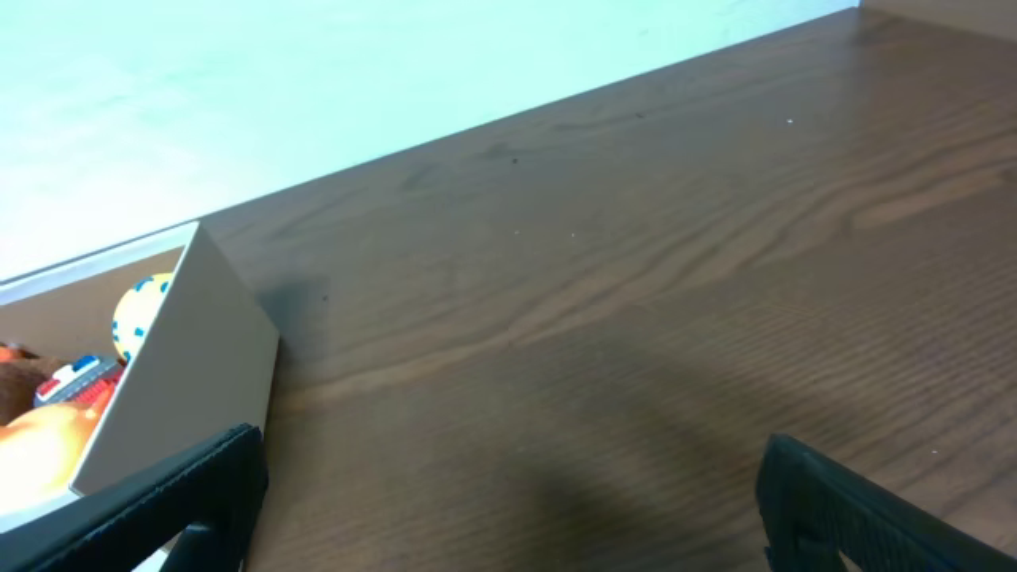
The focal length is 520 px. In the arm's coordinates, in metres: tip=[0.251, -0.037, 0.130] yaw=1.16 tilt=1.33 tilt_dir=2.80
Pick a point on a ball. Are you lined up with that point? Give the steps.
Ball: at (139, 304)
Spot straight below the gripper: below the picture
Gap right in the picture ≈ -0.225 m
Gap up in the picture ≈ 0.164 m
Picture right, in the arm's axes = (cos(yaw), sin(yaw)) = (cos(1.16), sin(1.16)) = (0.399, 0.917)
Picture up, in the arm's axes = (-sin(yaw), cos(yaw)) = (-0.917, 0.399)
Move = gap right * picture right + gap up * picture up = -0.225 * (0.399, 0.917) + 0.164 * (-0.917, 0.399) = (-0.240, -0.141) m
Target = tip + move = (0.251, -0.037) + (-0.240, -0.141) = (0.011, -0.178) m
Length of the move = sqrt((-0.240)^2 + (-0.141)^2) = 0.278 m
Lined up (within 0.02 m)? 0.278 >= 0.02, so no
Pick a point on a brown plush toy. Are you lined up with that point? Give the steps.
Brown plush toy: at (26, 371)
Spot straight below the gripper: below the picture
Gap right in the picture ≈ -0.318 m
Gap up in the picture ≈ 0.154 m
Picture right, in the arm's axes = (cos(yaw), sin(yaw)) = (cos(1.16), sin(1.16)) = (0.399, 0.917)
Picture up, in the arm's axes = (-sin(yaw), cos(yaw)) = (-0.917, 0.399)
Move = gap right * picture right + gap up * picture up = -0.318 * (0.399, 0.917) + 0.154 * (-0.917, 0.399) = (-0.268, -0.230) m
Target = tip + move = (0.251, -0.037) + (-0.268, -0.230) = (-0.017, -0.267) m
Length of the move = sqrt((-0.268)^2 + (-0.230)^2) = 0.353 m
Lined up (within 0.02 m)? 0.353 >= 0.02, so no
